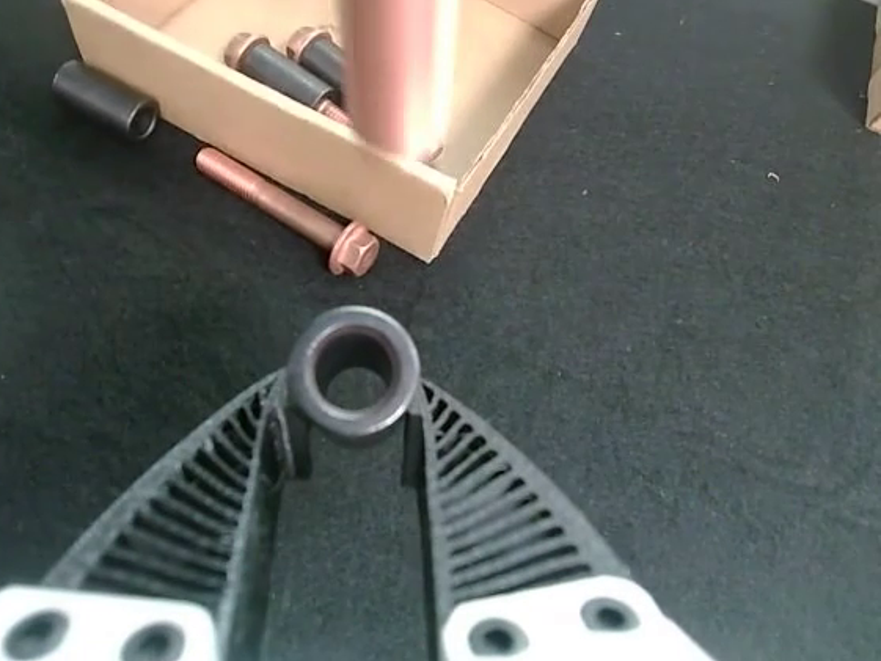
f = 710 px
The breadth of the loose sleeve is about 1.6 cm.
In camera coordinates, the loose bolt has a depth of 24.9 cm.
